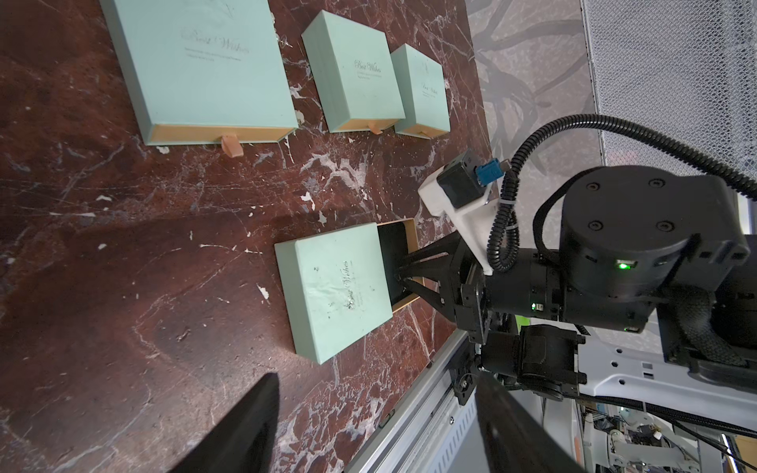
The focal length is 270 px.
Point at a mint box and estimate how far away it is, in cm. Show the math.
Position in the image: (335, 288)
Opposite edges: (324, 232), (348, 346)
Size in the image = √((348 − 324)² + (346 − 232)²) = 116 px
Real size ≈ 9.1 cm
Distance from the camera = focal length × real size / size in the image = 270 × 9.1 / 116 = 21.2 cm
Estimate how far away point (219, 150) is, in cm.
19.7
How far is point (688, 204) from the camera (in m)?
0.133
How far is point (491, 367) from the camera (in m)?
0.439
